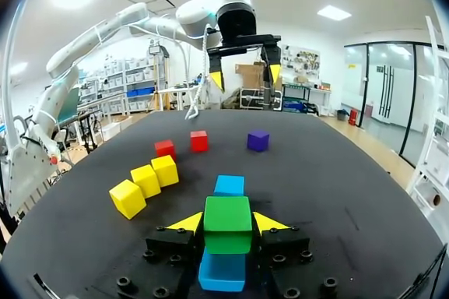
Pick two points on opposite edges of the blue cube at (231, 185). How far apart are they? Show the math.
Actual size ≈ 2.9 cm
Edges: (215, 185), (243, 185)
Size in pixels = 243 - 215 = 28 px
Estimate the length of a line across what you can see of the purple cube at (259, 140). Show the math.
Actual size ≈ 3.9 cm
Edges: (247, 140), (268, 140)
Size in pixels = 268 - 247 = 21 px
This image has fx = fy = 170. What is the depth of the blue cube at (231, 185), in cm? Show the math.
Depth = focal length · actual size / size in pixels = 170 · 2.9 / 28 = 17.6 cm
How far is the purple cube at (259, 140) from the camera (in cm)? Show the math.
Depth = focal length · actual size / size in pixels = 170 · 3.9 / 21 = 31.6 cm
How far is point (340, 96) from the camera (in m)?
3.965
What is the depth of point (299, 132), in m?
0.410
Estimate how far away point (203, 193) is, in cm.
20.2
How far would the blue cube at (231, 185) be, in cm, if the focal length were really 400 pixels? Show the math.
Depth = focal length · actual size / size in pixels = 400 · 2.9 / 28 = 41.4 cm
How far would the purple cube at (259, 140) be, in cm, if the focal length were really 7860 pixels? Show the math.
Depth = focal length · actual size / size in pixels = 7860 · 3.9 / 21 = 1459.7 cm
